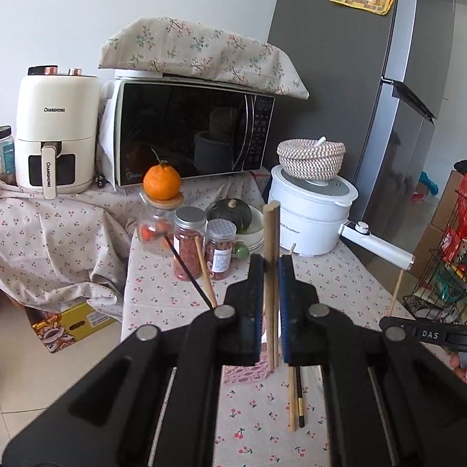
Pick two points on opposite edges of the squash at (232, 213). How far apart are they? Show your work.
Physical size ≈ 10.2 cm
Opposite edges: (211, 205), (251, 221)
Apparent size = sqrt((251 - 211)^2 + (221 - 205)^2) = 43 px
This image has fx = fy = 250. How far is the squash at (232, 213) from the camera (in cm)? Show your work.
Distance = focal length * physical size / apparent size = 250 * 10.2 / 43 = 59.3 cm
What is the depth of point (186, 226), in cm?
41.6
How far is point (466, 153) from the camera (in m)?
2.10
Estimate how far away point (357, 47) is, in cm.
66.5
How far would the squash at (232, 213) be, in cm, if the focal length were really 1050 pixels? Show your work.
Distance = focal length * physical size / apparent size = 1050 * 10.2 / 43 = 249.1 cm
